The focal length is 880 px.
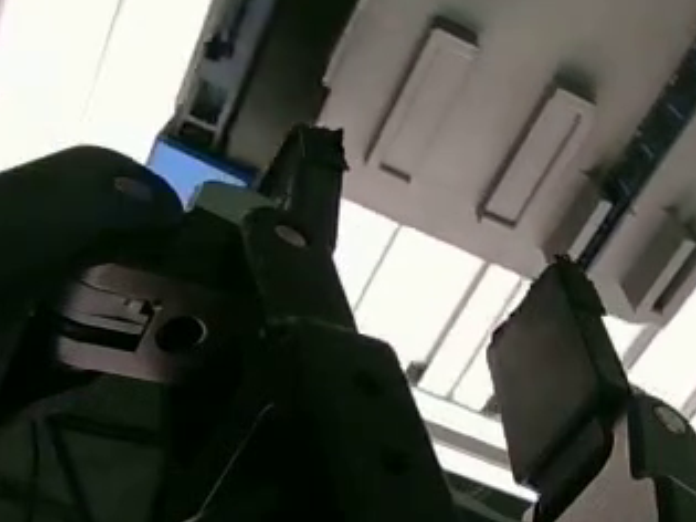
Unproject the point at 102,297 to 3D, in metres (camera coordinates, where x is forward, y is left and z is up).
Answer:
(0.099, 0.028, -0.004)

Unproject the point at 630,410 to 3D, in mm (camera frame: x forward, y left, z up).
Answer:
(116, -38, -20)

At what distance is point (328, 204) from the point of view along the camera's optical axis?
5.10 inches

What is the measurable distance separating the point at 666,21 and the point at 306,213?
0.724 ft

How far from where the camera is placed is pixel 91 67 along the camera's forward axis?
12.74 inches

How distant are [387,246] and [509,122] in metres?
0.070

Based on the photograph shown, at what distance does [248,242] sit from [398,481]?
42 mm

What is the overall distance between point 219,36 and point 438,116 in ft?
0.526

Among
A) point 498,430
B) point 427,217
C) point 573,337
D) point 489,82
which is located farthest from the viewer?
point 498,430

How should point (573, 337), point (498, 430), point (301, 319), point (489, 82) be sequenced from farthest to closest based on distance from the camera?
point (498, 430) > point (489, 82) > point (573, 337) > point (301, 319)

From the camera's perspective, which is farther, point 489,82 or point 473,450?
point 473,450

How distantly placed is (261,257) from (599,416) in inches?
2.06

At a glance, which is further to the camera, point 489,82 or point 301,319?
point 489,82

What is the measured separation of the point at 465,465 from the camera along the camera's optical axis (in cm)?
40.2

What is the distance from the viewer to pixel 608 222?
309mm

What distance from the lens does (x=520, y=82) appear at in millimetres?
309

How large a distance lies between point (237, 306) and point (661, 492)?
5.3cm

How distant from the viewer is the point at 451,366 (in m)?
0.378

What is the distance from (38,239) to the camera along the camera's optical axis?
8.9cm

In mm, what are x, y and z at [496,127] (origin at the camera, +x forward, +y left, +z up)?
(317, -53, 48)

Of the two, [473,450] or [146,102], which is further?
[473,450]

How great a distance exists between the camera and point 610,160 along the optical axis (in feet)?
1.056

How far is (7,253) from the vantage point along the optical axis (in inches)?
3.38
